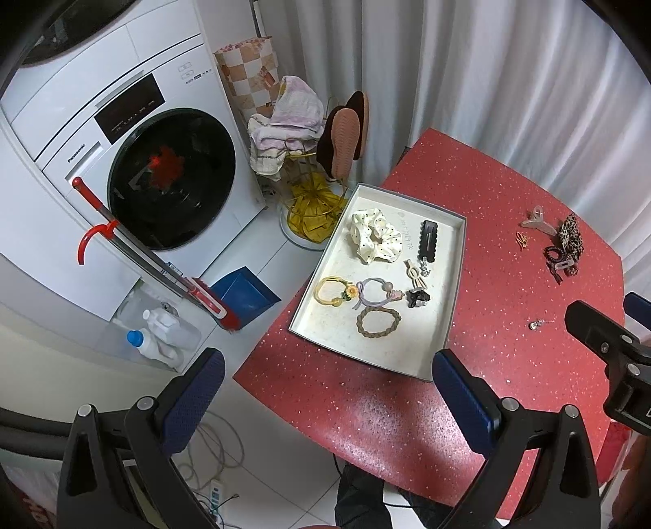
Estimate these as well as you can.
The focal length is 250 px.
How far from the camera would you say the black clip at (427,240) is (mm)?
409 mm
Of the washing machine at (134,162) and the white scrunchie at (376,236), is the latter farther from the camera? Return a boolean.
false
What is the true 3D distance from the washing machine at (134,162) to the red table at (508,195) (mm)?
976 mm
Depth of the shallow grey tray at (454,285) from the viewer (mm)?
358 mm
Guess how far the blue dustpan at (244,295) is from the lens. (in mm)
1003 mm
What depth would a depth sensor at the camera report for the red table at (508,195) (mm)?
465 mm
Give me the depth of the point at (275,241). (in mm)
1112 mm
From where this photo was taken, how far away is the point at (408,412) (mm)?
306 mm
